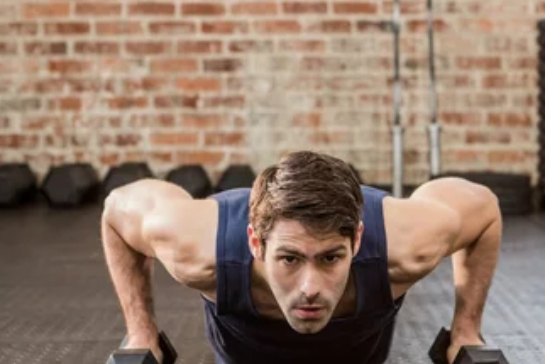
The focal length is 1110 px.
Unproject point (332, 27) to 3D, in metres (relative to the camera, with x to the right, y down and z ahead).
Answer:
(0.30, -0.77, 5.47)

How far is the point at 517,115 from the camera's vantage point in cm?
547

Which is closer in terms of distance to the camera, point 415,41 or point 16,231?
point 16,231

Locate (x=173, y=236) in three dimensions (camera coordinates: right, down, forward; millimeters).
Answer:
(-174, 95, 1970)

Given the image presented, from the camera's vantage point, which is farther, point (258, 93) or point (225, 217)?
point (258, 93)

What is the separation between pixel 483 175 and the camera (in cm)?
507

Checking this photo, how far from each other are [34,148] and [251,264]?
383cm

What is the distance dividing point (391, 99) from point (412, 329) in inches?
112

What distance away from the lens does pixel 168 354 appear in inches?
91.3

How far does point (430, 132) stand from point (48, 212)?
184 cm

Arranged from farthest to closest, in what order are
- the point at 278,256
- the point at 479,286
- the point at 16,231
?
the point at 16,231
the point at 479,286
the point at 278,256

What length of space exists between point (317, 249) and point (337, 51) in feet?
12.5

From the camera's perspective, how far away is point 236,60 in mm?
5510

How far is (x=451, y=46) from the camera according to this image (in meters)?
5.46

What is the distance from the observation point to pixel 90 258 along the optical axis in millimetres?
3926

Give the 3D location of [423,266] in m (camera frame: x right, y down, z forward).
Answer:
(0.27, 0.15, 1.98)

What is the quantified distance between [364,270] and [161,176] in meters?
3.66

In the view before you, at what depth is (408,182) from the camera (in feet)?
18.1

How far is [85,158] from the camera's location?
5.57 meters

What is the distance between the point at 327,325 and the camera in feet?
6.62

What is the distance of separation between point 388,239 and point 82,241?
254 centimetres

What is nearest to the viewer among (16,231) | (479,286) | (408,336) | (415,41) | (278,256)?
(278,256)

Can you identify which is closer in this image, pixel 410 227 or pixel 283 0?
pixel 410 227
